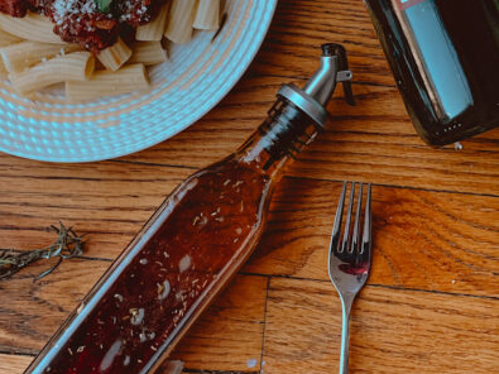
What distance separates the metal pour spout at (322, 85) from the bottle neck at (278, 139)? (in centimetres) 3.9cm
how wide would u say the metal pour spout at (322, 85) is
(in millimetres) 28mm
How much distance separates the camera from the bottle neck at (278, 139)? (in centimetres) 56.2cm
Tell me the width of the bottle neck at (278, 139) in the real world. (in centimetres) 2.7cm
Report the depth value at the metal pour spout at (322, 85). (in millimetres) 555mm
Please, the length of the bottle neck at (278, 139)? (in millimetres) 42mm
